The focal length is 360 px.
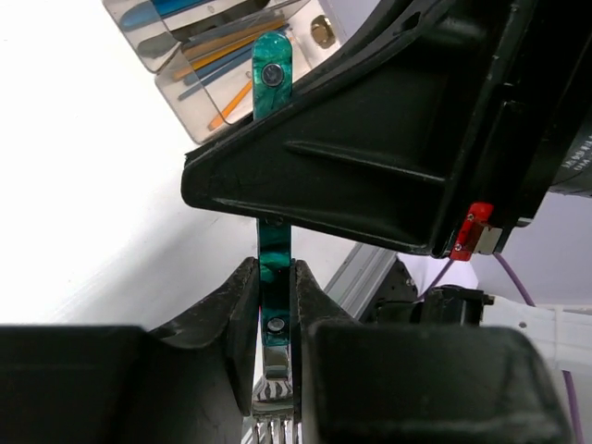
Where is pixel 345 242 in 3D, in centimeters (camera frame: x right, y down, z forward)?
(7.7, 2.3, 49.4)

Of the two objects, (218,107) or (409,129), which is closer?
(409,129)

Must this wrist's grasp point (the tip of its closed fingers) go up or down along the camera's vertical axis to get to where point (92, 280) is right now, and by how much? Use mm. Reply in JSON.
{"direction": "down", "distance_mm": 27}

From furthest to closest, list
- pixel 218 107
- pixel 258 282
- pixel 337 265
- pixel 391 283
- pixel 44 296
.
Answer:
pixel 391 283, pixel 337 265, pixel 218 107, pixel 44 296, pixel 258 282

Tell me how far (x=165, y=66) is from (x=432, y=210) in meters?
0.31

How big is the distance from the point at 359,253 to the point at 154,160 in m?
0.30

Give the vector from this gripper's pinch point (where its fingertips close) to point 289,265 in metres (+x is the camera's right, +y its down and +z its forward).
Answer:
(0.006, -0.002, -0.017)

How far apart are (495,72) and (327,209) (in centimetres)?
6.0

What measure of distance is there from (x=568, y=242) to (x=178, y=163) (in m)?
0.62

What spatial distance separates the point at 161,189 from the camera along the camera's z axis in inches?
13.20

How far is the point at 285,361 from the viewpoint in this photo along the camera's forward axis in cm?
14.2

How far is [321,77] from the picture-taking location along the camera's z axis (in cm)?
11.5

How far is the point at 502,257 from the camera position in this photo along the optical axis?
67.7 cm

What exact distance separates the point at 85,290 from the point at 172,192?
0.11m

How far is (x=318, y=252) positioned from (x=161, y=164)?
21.7 cm

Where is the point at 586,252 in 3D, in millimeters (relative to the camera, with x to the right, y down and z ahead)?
(477, 44, 575)

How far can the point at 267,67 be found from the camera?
108 millimetres

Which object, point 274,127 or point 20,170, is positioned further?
point 20,170

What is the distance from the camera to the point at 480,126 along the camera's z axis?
10.1 cm

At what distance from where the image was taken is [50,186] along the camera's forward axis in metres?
0.28

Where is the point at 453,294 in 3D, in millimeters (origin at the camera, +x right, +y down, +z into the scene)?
(187, 78, 410)

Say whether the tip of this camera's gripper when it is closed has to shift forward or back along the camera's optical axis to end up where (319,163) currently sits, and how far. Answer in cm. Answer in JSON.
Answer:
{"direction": "back", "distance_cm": 3.6}

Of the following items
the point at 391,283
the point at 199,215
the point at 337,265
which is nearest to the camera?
the point at 199,215

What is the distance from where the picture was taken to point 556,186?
0.13 metres

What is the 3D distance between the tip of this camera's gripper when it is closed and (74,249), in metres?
0.21

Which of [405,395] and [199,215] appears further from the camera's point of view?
[199,215]

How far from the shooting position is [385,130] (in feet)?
0.37
